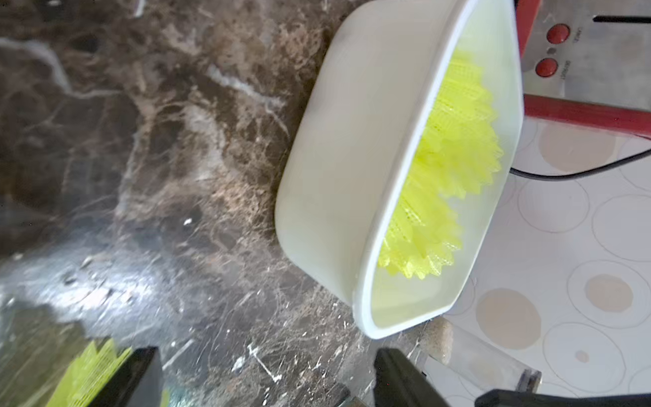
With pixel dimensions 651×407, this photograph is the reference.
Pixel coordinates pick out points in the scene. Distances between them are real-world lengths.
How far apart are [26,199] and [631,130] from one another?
437 mm

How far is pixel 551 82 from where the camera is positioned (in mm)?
349

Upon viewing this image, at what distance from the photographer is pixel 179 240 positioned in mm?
134

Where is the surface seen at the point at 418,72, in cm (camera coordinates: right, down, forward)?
(3.4, -4.7, 13.1)

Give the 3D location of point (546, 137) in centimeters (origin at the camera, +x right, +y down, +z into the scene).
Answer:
(42.1, -12.5, 73.3)

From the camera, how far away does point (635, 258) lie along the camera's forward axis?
2.194ft

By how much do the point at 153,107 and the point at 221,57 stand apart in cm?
3.3

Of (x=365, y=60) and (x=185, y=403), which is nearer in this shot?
(x=365, y=60)

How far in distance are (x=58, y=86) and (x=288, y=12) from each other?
9.9 cm

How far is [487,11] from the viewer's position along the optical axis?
0.170 m

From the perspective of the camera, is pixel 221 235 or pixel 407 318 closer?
pixel 221 235

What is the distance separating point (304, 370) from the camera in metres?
0.281

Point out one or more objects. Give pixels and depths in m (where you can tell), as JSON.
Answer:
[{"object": "yellow skirt", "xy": [82, 392]}, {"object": "box", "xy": [341, 135], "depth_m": 0.147}]

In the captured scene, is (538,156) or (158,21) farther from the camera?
(538,156)

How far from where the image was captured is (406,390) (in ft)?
0.278

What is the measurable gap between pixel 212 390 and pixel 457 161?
0.705 feet

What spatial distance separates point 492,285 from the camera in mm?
765

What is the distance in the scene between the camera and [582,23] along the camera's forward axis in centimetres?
33.0
